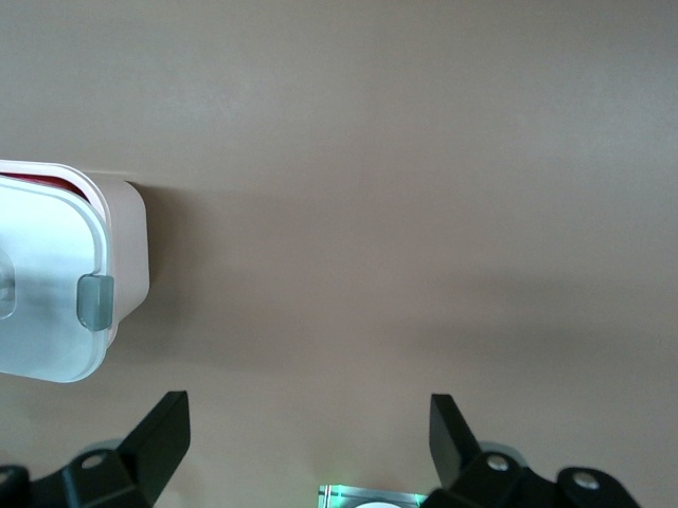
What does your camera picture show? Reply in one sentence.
It shows a plain greyish-beige surface with a pale lidded container at the left edge, part of a shiny greenish object at the bottom edge, and two black gripper fingers.
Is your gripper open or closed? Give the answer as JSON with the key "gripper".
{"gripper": "open"}
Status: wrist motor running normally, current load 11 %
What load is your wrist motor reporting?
11 %
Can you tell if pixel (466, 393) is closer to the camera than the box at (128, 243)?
no
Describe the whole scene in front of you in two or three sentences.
A mostly bare, greyish-beige surface fills the view, with soft shadows across it. A pale container with a light bluish lid and a grey latch is cut off by the left edge, with something red just visible near its rim. My two black fingers reach in from the bottom, and part of a shiny, greenish object shows between them at the edge.
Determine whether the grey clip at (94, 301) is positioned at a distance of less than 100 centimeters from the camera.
yes
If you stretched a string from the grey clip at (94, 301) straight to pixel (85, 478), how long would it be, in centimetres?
41.0 centimeters
